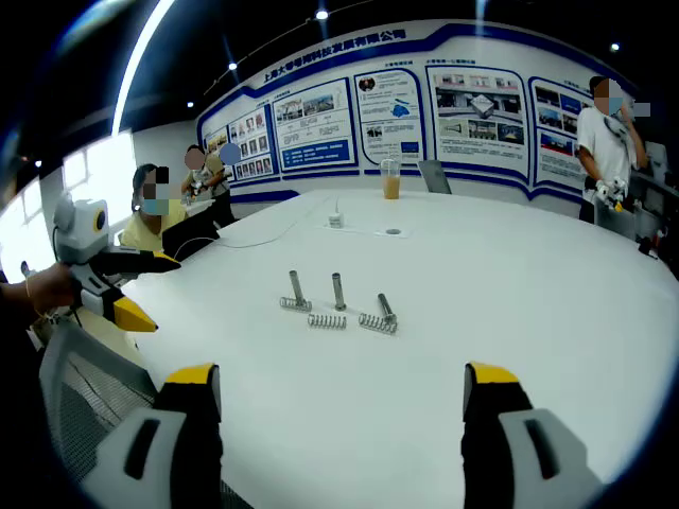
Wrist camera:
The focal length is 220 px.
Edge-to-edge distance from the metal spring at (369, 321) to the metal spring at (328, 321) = 1.7cm
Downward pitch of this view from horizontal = 26°
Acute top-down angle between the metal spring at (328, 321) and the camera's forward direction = 76°
